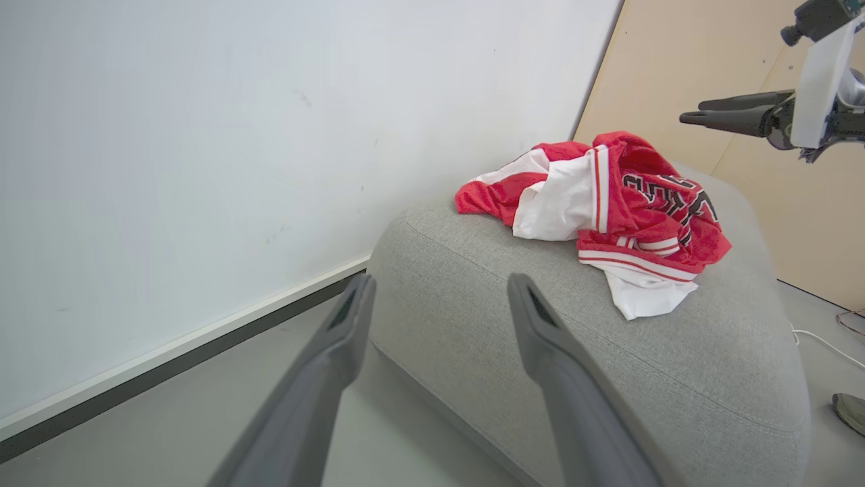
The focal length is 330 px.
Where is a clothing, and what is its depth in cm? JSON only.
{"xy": [608, 203], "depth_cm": 36.1}
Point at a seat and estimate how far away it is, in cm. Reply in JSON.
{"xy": [608, 352], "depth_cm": 33.6}
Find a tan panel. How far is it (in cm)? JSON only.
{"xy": [743, 67], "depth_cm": 105.3}
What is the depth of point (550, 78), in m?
1.129
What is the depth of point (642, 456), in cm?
5.3
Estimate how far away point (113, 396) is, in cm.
48.1
